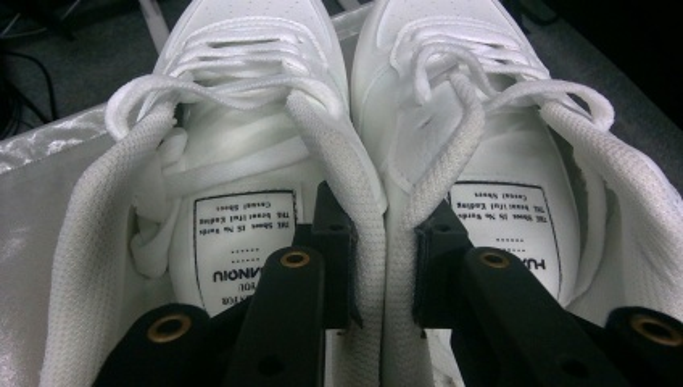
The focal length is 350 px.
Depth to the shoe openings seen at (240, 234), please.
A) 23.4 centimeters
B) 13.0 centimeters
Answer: B
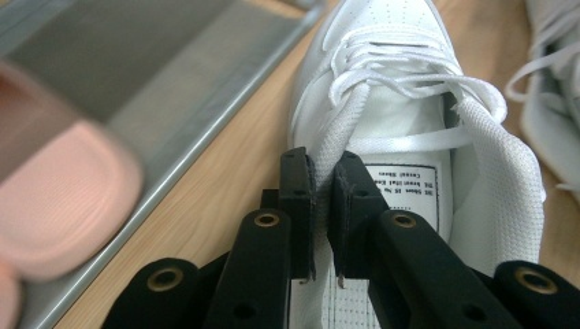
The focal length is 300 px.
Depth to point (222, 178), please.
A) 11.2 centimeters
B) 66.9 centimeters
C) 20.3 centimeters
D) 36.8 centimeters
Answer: C
